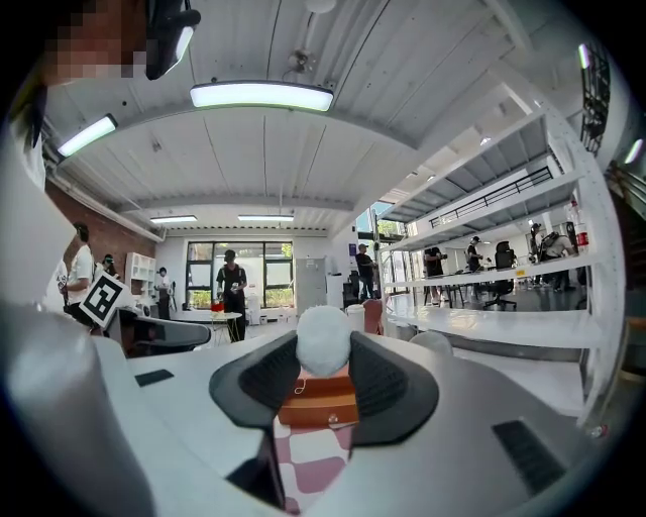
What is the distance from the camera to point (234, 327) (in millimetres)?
2241

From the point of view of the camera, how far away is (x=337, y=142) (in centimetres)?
178.3

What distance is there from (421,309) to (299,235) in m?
4.069

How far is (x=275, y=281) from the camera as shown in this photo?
4.745 metres

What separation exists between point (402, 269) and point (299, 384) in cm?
680.8

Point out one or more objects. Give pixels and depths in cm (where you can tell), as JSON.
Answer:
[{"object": "box", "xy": [317, 401]}, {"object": "ball", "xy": [324, 339], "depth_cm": 8.5}]

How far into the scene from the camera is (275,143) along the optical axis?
169.6cm

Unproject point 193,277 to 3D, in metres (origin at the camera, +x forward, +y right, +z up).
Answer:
(3.983, -4.267, -0.641)

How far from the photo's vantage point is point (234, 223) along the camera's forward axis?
13.425 feet

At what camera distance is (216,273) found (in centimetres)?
423.5

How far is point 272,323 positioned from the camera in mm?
4017

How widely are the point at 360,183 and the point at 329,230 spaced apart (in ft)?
8.154

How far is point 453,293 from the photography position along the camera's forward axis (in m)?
2.955

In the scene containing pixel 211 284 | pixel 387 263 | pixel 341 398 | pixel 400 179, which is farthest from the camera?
pixel 387 263

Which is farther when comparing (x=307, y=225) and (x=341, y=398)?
(x=307, y=225)

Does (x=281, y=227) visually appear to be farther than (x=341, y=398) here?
Yes

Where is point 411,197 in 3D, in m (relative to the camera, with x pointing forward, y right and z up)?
(1.345, 0.853, 0.598)

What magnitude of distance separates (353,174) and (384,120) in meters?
1.092
